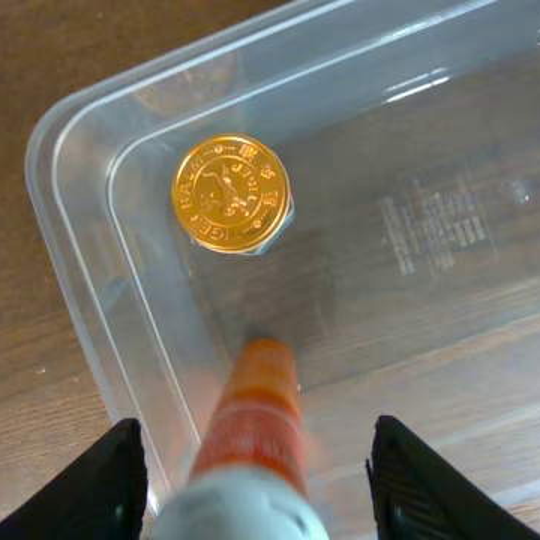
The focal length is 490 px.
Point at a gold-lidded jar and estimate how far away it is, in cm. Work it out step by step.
Location: (233, 203)
Edges: (233, 134), (233, 252)
Apparent span = 252 − 134 = 118 px
Actual span ≈ 3.9 cm
Distance = focal length × actual span / apparent span = 490 × 3.9 / 118 = 16.2 cm
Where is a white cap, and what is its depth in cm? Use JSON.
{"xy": [239, 504], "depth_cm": 8.0}
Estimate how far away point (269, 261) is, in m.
0.22
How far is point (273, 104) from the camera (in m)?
0.21
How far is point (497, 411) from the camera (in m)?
0.22
